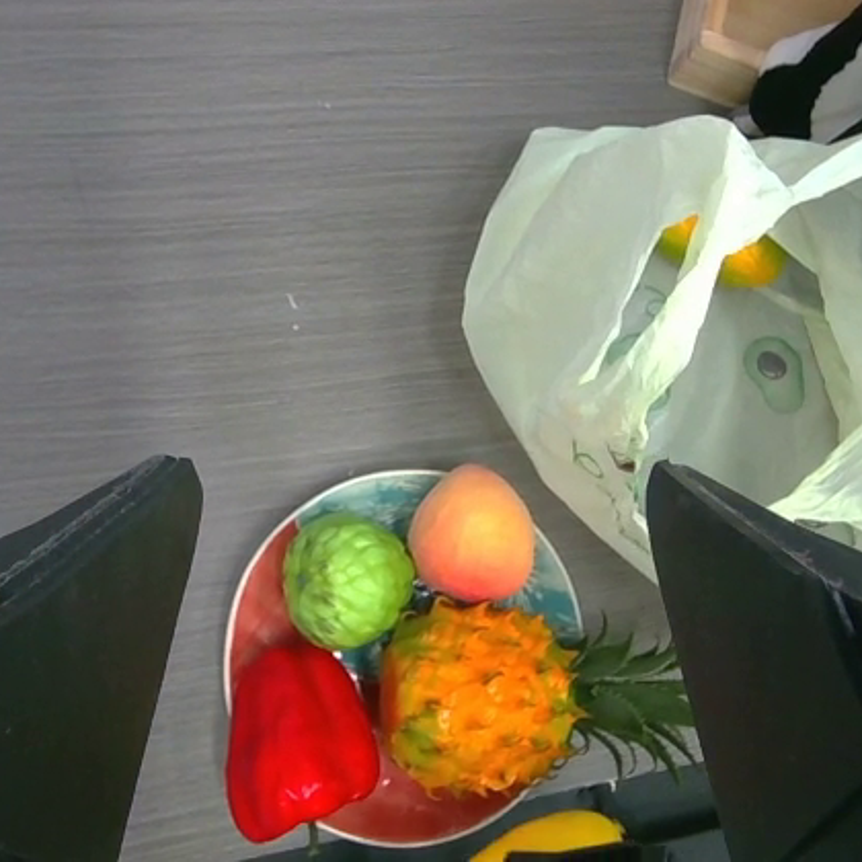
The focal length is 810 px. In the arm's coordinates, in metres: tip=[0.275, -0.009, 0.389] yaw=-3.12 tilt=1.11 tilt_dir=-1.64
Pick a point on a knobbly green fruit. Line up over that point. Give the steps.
Knobbly green fruit: at (345, 581)
Where the gripper would land: (325, 530)
Gap right in the image ≈ 0.010 m
Gap up in the image ≈ -0.027 m
Image right, in the arm's axes = (cos(yaw), sin(yaw)) = (cos(-3.12), sin(-3.12)) = (-1.000, -0.022)
Image up, in the arm's axes = (-sin(yaw), cos(yaw)) = (0.022, -1.000)
Move = gap right × image right + gap up × image up = 0.010 × (-1.000, -0.022) + (-0.027) × (0.022, -1.000) = (-0.011, 0.027) m
Target = tip + move = (0.275, -0.009) + (-0.011, 0.027) = (0.264, 0.018) m
Length of the move = √((-0.011)² + 0.027²) = 0.029 m
Lined up to begin with (within 0.02 m)? 0.029 ≥ 0.02, so no
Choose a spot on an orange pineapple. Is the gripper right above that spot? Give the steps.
Orange pineapple: at (477, 696)
Where the gripper would land: (325, 530)
Gap right in the image ≈ 0.075 m
Gap up in the image ≈ -0.083 m
Image right, in the arm's axes = (cos(yaw), sin(yaw)) = (cos(-3.12), sin(-3.12)) = (-1.000, -0.022)
Image up, in the arm's axes = (-sin(yaw), cos(yaw)) = (0.022, -1.000)
Move = gap right × image right + gap up × image up = 0.075 × (-1.000, -0.022) + (-0.083) × (0.022, -1.000) = (-0.077, 0.081) m
Target = tip + move = (0.275, -0.009) + (-0.077, 0.081) = (0.198, 0.072) m
Length of the move = √((-0.077)² + 0.081²) = 0.112 m
Lined up (within 0.02 m)? 0.112 ≥ 0.02, so no
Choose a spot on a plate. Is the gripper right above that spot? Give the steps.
Plate: at (249, 588)
Where the gripper would land: (325, 530)
Gap right in the image ≈ -0.041 m
Gap up in the image ≈ -0.032 m
Image right, in the arm's axes = (cos(yaw), sin(yaw)) = (cos(-3.12), sin(-3.12)) = (-1.000, -0.022)
Image up, in the arm's axes = (-sin(yaw), cos(yaw)) = (0.022, -1.000)
Move = gap right × image right + gap up × image up = -0.041 × (-1.000, -0.022) + (-0.032) × (0.022, -1.000) = (0.040, 0.033) m
Target = tip + move = (0.275, -0.009) + (0.040, 0.033) = (0.315, 0.024) m
Length of the move = √(0.040² + 0.033²) = 0.052 m
Lined up (within 0.02 m)? 0.052 ≥ 0.02, so no
